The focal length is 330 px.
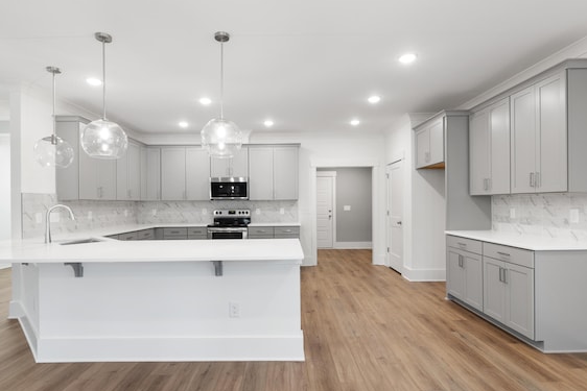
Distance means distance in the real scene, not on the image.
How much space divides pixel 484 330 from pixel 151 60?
4.04m

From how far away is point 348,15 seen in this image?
2404mm

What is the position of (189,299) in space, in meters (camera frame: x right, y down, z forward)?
(-0.83, 0.83, 2.58)

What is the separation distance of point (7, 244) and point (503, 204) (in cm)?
516

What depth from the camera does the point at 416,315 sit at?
3.55m

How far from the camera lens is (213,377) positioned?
7.49 ft

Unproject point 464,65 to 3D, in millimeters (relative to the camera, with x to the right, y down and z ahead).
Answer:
(1676, -1282, 3326)

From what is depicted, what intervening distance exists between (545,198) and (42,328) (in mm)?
4695

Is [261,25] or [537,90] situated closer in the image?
[261,25]

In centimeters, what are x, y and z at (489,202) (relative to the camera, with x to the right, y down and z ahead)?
(244, 9, 420)

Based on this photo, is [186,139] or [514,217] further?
[186,139]

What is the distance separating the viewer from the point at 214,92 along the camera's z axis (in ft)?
13.0

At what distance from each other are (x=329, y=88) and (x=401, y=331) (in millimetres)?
2727

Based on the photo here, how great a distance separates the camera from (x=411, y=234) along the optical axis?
5036 mm

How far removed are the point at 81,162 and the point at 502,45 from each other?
15.7 ft

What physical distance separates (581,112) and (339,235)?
646 cm

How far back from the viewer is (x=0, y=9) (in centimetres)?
224

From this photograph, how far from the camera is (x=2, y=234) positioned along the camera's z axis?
19.8 feet

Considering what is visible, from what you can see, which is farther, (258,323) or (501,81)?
(501,81)

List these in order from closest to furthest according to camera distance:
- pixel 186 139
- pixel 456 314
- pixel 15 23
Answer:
1. pixel 15 23
2. pixel 456 314
3. pixel 186 139

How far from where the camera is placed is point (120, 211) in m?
5.71

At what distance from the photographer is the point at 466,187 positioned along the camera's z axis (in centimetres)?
414

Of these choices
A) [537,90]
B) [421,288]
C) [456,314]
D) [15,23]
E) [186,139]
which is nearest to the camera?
[15,23]
